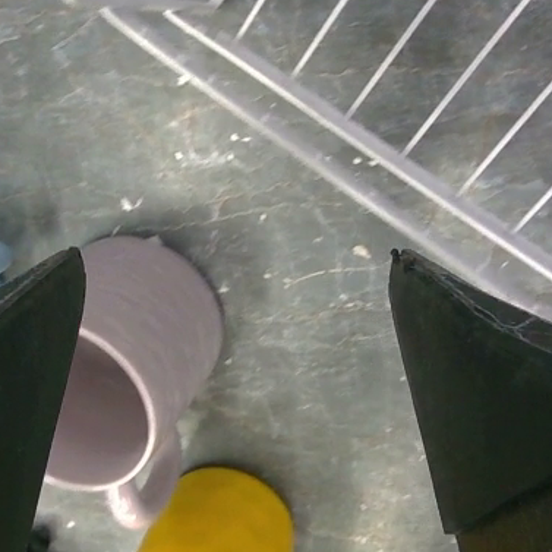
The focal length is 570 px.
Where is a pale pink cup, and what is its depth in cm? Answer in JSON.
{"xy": [148, 349], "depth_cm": 24.8}
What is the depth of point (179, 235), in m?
0.309
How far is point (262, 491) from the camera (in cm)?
33.4
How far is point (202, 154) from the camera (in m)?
0.291
